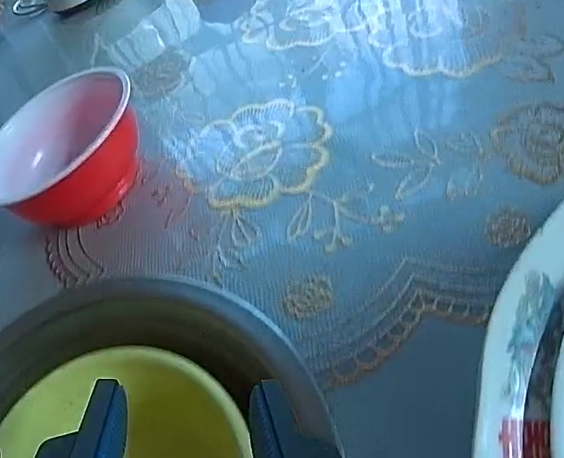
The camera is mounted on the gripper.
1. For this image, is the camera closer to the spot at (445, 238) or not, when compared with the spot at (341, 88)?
yes
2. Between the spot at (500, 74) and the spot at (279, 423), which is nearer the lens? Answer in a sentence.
Looking at the spot at (279, 423) and the spot at (500, 74), what sits nearer the lens is the spot at (279, 423).
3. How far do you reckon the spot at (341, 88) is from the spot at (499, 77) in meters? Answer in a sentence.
The distance from the spot at (341, 88) to the spot at (499, 77) is 0.095 m.
